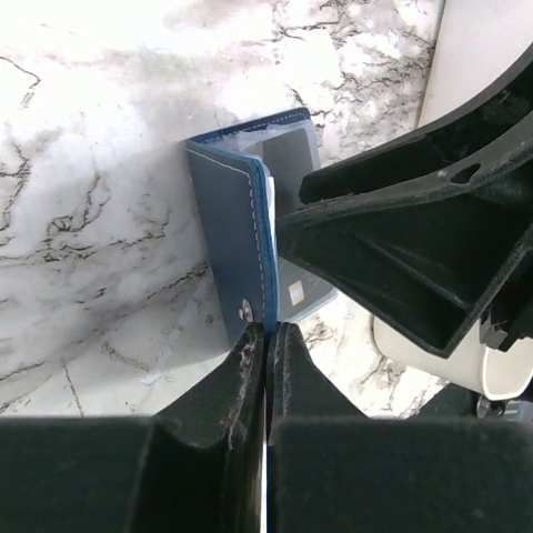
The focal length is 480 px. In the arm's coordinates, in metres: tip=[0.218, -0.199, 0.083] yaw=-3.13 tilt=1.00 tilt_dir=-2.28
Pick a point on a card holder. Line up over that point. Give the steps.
Card holder: pixel (249, 197)
Spot straight below the gripper: (153, 295)
Offset right in the image ≈ -0.009 m, after correcting for the viewing angle (in raw pixels, the point is right of the landing spot)
Offset up in the image ≈ 0.041 m
Image right, in the arm's axes = (cos(yaw), sin(yaw)) = (cos(-3.13), sin(-3.13)) = (-1.000, -0.012)
Image up, in the arm's axes = (-sin(yaw), cos(yaw)) = (0.012, -1.000)
Move = offset right × image right + offset up × image up = -0.009 × (-1.000, -0.012) + 0.041 × (0.012, -1.000) = (0.009, -0.041) m
New position = tip + move = (0.218, -0.199) + (0.009, -0.041) = (0.227, -0.240) m
Length of the move = √(0.009² + (-0.041)²) = 0.042 m
Already lined up (within 0.02 m)? 0.042 ≥ 0.02, so no
